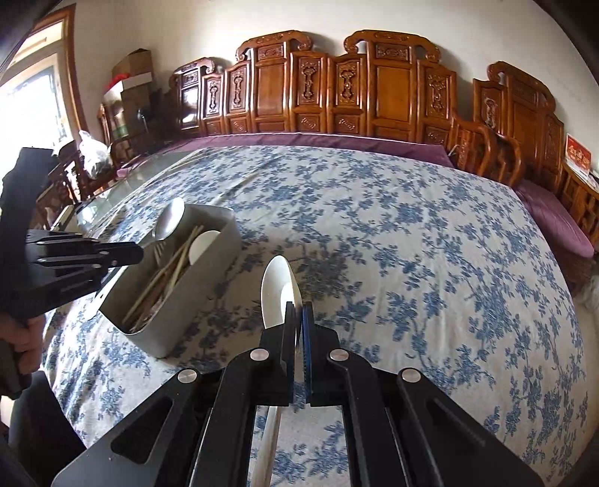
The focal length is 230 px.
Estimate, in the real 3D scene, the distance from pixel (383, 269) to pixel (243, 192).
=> Straight line: 0.308 m.
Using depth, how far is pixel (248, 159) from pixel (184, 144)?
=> About 1.111 m.
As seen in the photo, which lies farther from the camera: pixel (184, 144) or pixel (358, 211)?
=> Pixel (184, 144) is further.
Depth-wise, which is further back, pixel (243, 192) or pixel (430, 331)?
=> That would be pixel (243, 192).
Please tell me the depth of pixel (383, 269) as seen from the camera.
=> 0.269 m, roughly.
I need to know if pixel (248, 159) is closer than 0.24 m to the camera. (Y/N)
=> N
